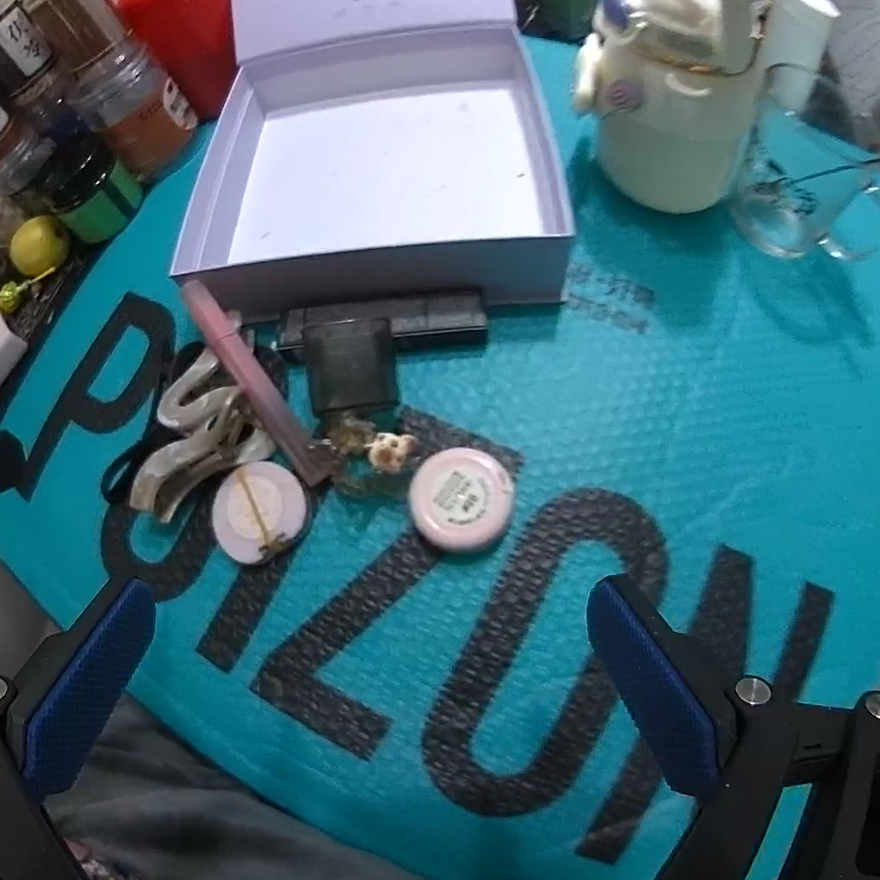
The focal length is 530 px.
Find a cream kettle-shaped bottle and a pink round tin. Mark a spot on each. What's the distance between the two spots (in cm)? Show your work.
Cream kettle-shaped bottle: pixel (674, 86), depth ≈ 18.9 cm
Pink round tin: pixel (460, 501), depth ≈ 23.7 cm
Offset in the image plane ≈ 22.9 cm
Depth offset = 23.7 - 18.9 = 4.8 cm
Total distance = √(offset in the image plane² + depth offset²) = √(22.9² + 4.8²) = 23.4 cm
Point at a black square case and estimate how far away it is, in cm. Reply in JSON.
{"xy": [349, 364], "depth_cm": 25.0}
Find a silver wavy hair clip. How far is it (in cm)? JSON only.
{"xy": [195, 437], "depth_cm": 26.6}
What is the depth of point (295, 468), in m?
0.273
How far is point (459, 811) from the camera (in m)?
0.200
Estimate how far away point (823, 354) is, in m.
0.232
